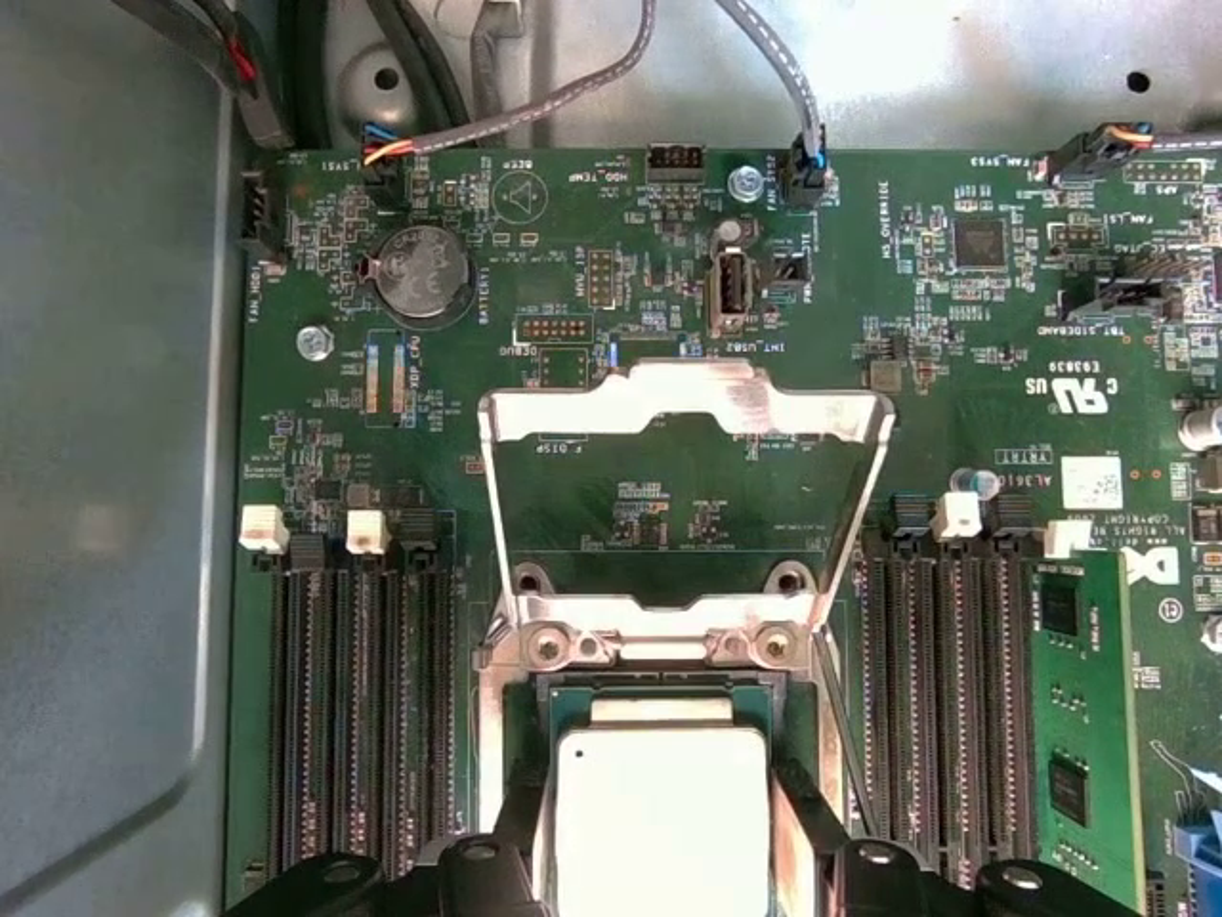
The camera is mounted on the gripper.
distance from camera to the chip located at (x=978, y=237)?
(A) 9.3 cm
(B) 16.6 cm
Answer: B
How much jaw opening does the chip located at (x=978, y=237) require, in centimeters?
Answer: 1.1 cm
